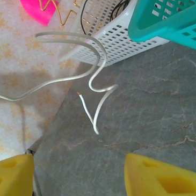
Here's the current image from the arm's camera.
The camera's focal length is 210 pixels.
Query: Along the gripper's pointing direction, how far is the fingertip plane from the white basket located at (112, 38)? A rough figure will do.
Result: It's 0.25 m.
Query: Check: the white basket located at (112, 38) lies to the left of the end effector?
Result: no
